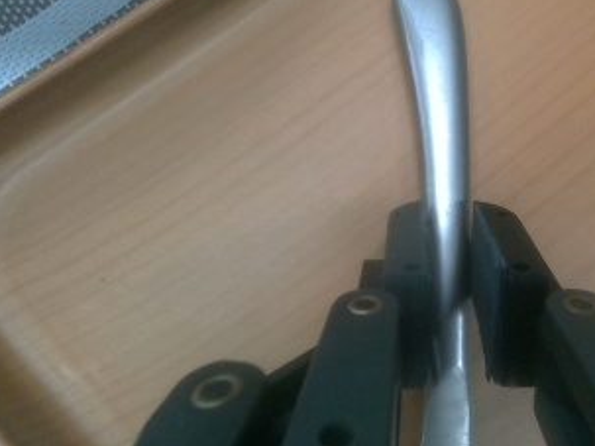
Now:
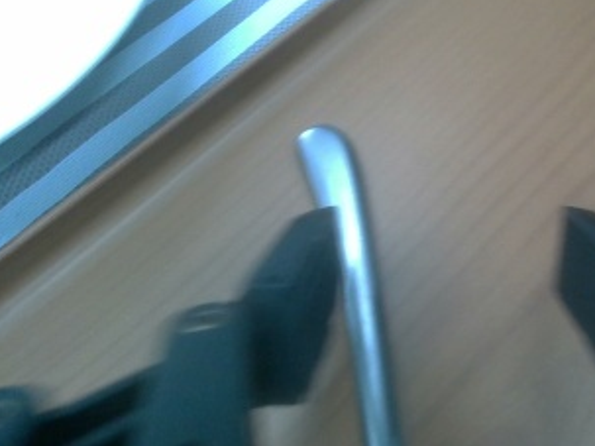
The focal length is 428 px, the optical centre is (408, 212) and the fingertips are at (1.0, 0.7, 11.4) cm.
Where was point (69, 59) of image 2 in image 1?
out of view
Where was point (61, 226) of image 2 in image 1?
[121, 48]
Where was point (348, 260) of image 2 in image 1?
[441, 149]
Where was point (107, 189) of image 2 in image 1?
[174, 11]
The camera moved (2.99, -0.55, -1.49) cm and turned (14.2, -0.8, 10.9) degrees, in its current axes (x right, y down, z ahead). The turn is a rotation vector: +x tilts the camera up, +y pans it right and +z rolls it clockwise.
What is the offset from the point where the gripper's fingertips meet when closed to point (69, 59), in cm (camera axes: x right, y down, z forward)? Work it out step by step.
Same point in image 1: out of view, so can't triangulate
Depth ≈ 12.0 cm
Right of the camera = (x - centre x) × depth / focal length = (69 - 408) × 12.0 / 428 = -9.5 cm
Down from the camera = (y - centre y) × depth / focal length = (59 - 212) × 12.0 / 428 = -4.3 cm
Offset = (right, down, depth) - fingertips = (-9.5, -4.3, 12.0) - (1.0, 0.7, 11.4) = (-10.5, -5.0, 0.6) cm
Would the fingertips close on that exact spot? no
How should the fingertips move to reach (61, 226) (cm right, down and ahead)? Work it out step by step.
Same point in image 1: (121, 48)
Lens distortion: small
Without the rotation = (121, 48) rotated by (-14.2, 0.8, -10.9) degrees = (128, 214)
Parallax in x = 128 - 61 = 67 px
Pixels from centre = 128 - 408 = -280 px
Depth = (focal length × move right - pixels from centre × move ahead) / parallax = (428 × 2.99 - (-280) × (-1.49)) / 67 = (1279.72 - 417.2) / 67 = 862.52 / 67 = 12.9 cm
Right of the camera = (x - centre x) × depth / focal length = (61 - 408) × 12.9 / 428 = -10.5 cm
Down from the camera = (y - centre y) × depth / focal length = (226 - 212) × 12.9 / 428 = 0.4 cm
Offset = (right, down, depth) - fingertips = (-10.5, 0.4, 12.9) - (1.0, 0.7, 11.4) = (-11.5, -0.3, 1.5) cm
Would the fingertips close on that exact spot? no
